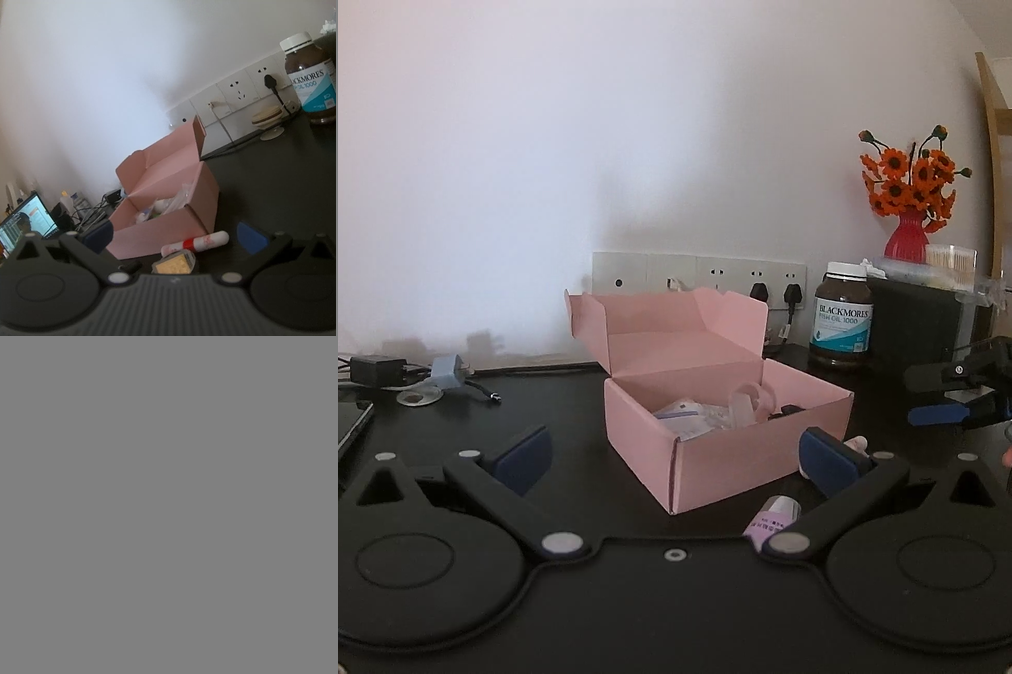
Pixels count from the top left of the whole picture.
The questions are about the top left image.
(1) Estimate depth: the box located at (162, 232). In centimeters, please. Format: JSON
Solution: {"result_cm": 22.1}
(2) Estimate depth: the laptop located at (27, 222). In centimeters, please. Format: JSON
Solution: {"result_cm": 66.6}
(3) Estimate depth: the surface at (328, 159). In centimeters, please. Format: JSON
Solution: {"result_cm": 18.8}
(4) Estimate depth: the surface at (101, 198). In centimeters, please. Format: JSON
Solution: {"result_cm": 79.2}
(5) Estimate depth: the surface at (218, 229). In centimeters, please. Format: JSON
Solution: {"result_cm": 22.3}
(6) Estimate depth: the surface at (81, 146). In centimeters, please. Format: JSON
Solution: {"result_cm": 71.1}
